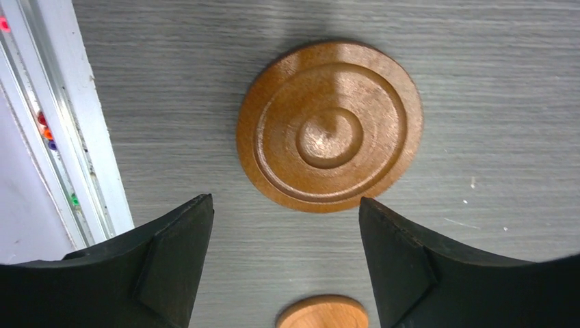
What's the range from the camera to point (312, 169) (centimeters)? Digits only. 18.6
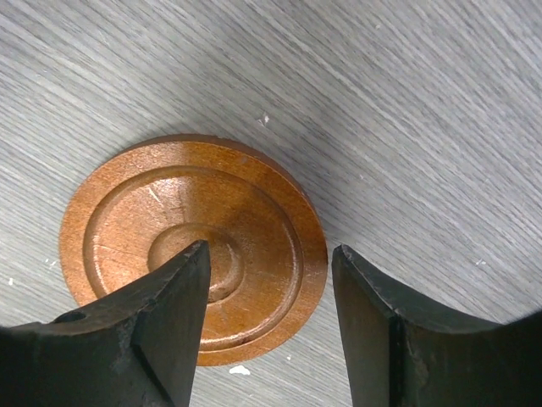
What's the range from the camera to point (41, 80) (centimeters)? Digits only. 13.1
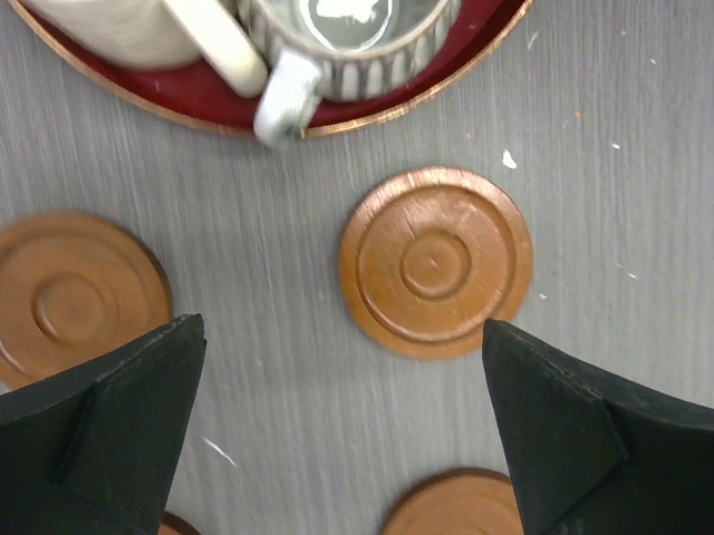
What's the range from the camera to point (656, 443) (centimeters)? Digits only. 6.7
